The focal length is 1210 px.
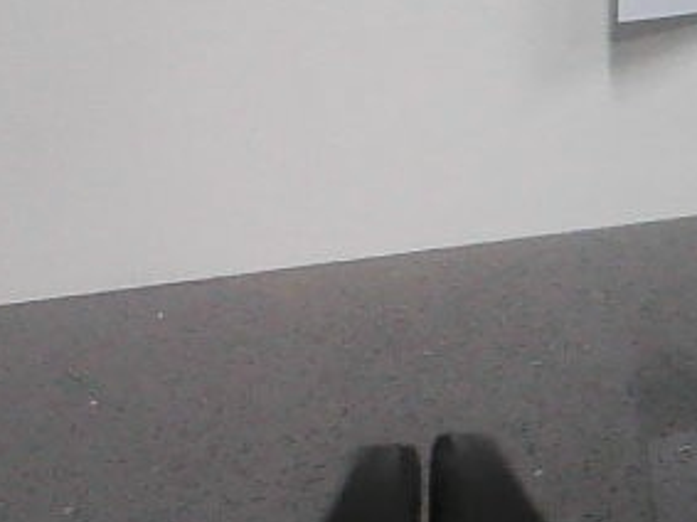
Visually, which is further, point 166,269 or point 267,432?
point 166,269

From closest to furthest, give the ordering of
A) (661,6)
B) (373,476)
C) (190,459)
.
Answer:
(373,476)
(190,459)
(661,6)

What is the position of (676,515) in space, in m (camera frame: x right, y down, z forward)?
(0.101, 0.079, 0.374)

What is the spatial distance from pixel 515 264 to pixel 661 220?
0.105 meters

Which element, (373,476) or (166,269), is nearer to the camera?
(373,476)

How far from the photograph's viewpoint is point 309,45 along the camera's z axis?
2.158 ft

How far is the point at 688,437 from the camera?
0.423 metres

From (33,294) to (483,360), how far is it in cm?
29.6

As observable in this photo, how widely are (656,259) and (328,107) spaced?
7.73 inches

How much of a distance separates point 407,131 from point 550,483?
308 millimetres

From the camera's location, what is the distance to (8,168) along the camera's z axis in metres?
0.672

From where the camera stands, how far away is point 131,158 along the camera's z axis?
67.2cm

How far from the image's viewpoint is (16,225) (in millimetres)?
681

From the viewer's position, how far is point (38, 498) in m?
0.443

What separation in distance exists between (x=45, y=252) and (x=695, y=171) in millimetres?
369

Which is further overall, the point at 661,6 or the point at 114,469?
the point at 661,6

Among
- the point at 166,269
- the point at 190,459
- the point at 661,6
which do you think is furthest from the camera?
the point at 166,269

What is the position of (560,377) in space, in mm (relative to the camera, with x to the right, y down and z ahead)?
(85, 47, 486)

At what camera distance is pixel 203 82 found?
26.05 inches

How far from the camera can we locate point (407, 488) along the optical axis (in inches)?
4.04

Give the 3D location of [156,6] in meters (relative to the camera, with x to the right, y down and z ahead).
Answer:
(-0.102, -0.136, 0.650)

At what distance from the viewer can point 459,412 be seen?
0.465 m

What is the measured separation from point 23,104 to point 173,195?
0.305ft
